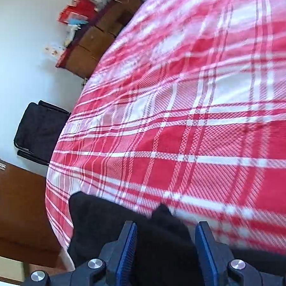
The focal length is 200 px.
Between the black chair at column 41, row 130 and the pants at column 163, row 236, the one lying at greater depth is the black chair.
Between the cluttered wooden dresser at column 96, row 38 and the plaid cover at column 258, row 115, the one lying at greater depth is the cluttered wooden dresser.
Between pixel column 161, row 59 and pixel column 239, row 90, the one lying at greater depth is pixel column 161, row 59.
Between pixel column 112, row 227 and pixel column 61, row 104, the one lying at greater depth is pixel column 61, row 104.
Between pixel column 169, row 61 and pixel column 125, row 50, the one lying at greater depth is pixel column 125, row 50.
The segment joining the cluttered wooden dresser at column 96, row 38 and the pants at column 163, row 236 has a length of 2042 mm.
